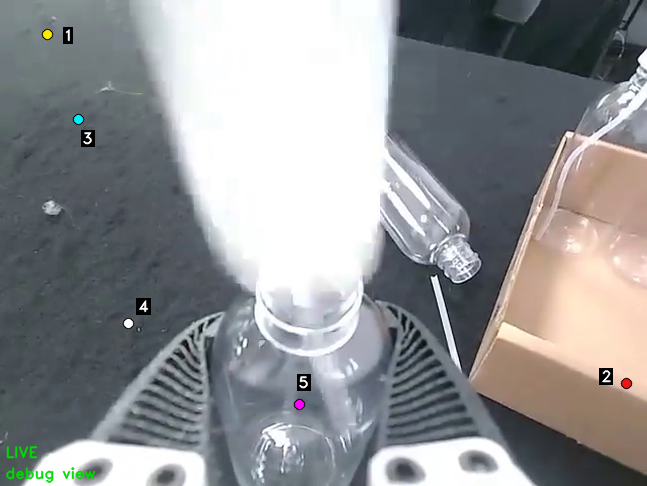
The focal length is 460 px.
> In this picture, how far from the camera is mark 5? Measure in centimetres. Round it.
10 centimetres from the camera.
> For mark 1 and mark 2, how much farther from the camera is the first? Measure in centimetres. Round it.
23 centimetres farther.
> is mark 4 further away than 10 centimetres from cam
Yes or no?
yes
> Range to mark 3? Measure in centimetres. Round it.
Roughly 33 centimetres from the viewpoint.
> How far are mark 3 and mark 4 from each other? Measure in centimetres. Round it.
That's roughly 17 centimetres.
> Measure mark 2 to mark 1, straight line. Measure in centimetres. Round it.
Approximately 47 centimetres.
